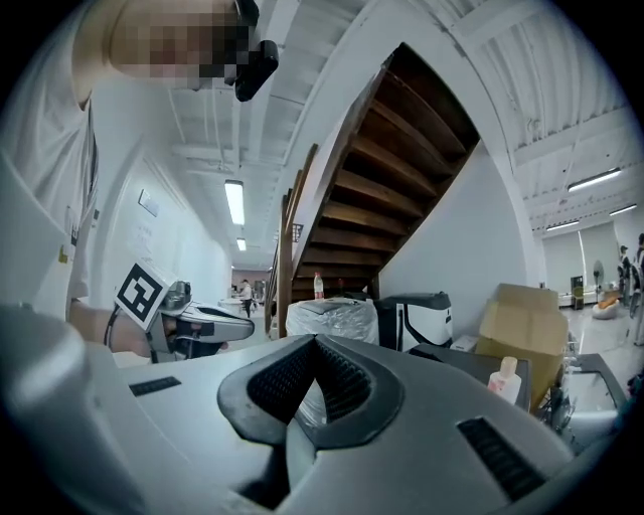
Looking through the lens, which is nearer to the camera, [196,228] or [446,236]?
[446,236]

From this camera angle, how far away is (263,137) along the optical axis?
3.799 feet

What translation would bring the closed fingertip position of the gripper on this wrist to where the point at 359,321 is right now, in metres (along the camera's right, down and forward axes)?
(0.252, 0.348, 0.790)

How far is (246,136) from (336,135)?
0.717 meters

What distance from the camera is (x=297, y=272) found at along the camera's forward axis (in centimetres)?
161.6

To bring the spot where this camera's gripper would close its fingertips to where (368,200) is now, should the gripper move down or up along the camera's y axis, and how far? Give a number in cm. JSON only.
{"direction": "up", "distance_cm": 54.8}

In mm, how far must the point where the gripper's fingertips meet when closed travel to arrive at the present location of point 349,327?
849

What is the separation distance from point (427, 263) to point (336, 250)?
1039 millimetres

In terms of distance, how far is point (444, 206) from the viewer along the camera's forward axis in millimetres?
1299

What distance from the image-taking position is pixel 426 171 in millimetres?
1178

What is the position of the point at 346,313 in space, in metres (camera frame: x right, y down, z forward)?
(0.155, 0.334, 0.872)

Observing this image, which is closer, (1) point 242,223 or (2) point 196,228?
(2) point 196,228

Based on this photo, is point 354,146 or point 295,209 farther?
point 295,209

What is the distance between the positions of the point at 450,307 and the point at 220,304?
415.5 cm

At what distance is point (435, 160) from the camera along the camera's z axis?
102.4 cm

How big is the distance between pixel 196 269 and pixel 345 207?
2.237 m

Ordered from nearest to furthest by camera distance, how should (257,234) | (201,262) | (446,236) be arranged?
(446,236)
(201,262)
(257,234)

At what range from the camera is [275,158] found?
1430mm

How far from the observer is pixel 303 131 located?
3.139 ft

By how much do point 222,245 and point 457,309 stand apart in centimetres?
442.6

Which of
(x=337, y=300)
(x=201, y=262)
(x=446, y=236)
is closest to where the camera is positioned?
(x=337, y=300)

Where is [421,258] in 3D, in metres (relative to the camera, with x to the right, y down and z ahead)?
(1.154, 0.004, 1.562)

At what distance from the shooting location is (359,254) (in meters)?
1.852

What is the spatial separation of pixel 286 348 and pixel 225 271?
4373 mm

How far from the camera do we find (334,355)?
0.084 metres

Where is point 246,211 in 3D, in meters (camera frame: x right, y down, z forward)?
(-1.376, -0.847, 2.574)

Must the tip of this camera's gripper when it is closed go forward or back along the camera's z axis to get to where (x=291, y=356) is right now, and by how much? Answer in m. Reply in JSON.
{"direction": "back", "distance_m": 0.026}
